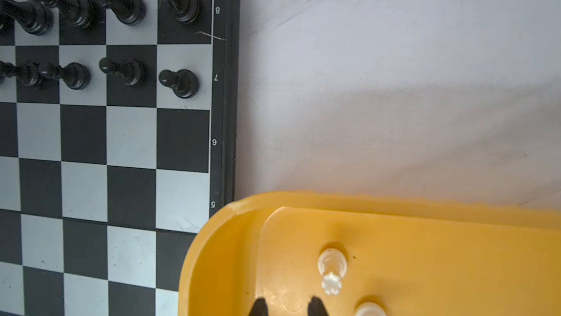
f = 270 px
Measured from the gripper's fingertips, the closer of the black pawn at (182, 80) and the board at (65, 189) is the black pawn.
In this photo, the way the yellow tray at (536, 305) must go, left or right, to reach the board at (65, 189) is left.
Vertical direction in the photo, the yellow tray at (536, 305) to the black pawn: up.
